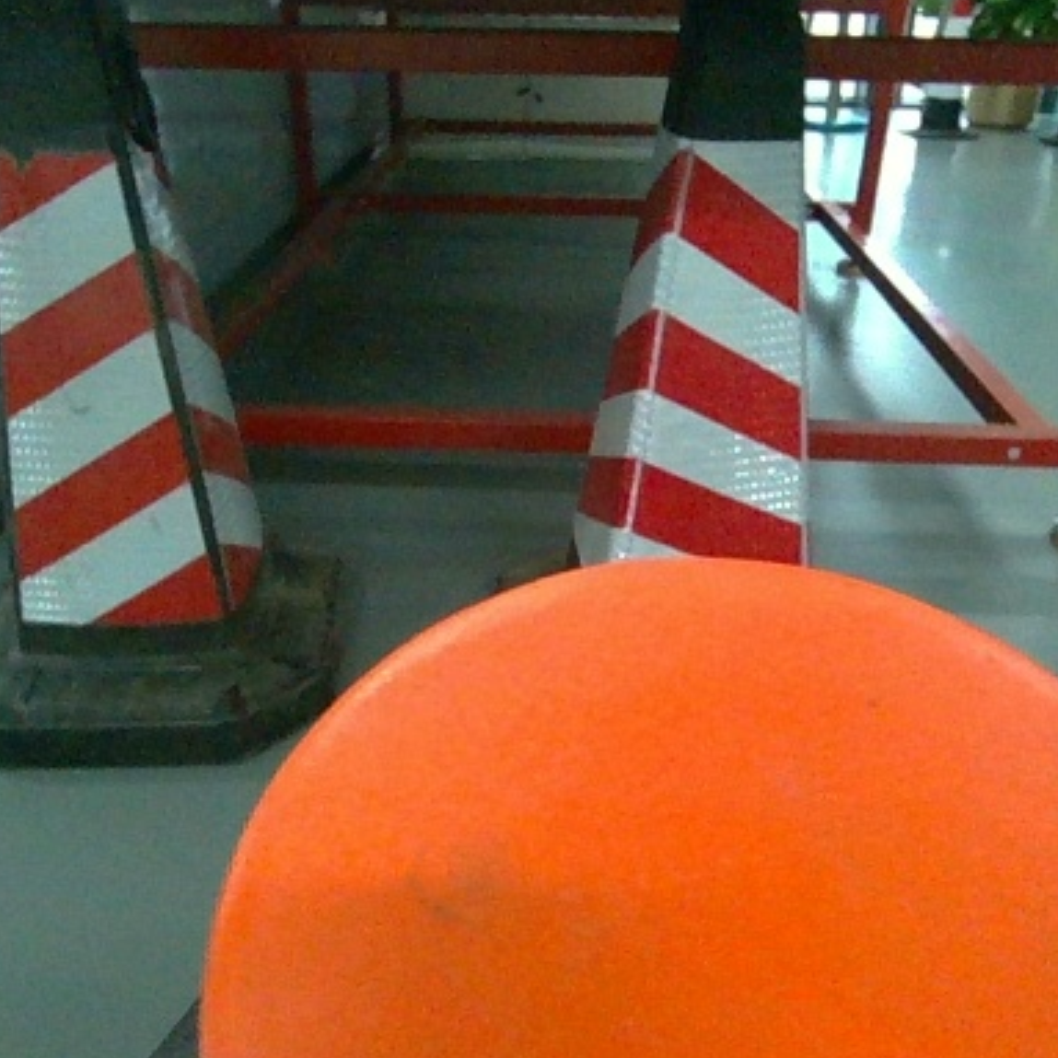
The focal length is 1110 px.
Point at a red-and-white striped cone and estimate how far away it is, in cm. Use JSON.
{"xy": [158, 636], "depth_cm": 101.7}
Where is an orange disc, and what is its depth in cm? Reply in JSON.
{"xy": [705, 904], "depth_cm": 8.1}
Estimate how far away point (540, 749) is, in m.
0.090
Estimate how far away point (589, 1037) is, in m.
0.076
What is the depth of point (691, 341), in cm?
94.5
